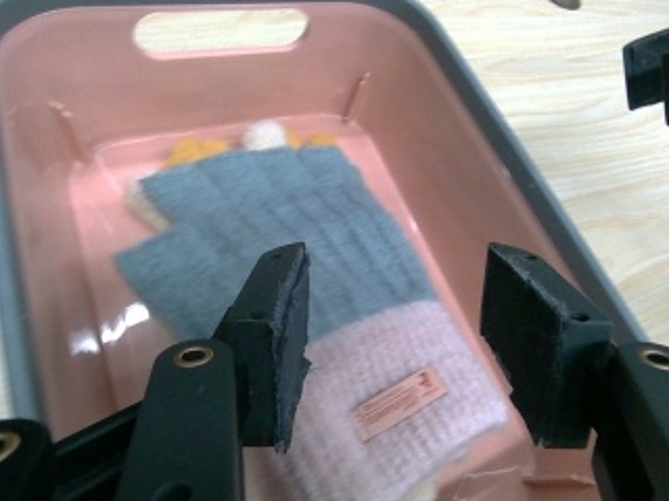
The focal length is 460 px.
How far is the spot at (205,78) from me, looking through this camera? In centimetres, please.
23.9 centimetres
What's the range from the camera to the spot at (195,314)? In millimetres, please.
146 millimetres
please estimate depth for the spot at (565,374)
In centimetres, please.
7.1 centimetres
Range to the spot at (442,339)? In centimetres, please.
15.9 centimetres
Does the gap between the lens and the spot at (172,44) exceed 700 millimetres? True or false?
False
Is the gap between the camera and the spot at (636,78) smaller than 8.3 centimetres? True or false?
False
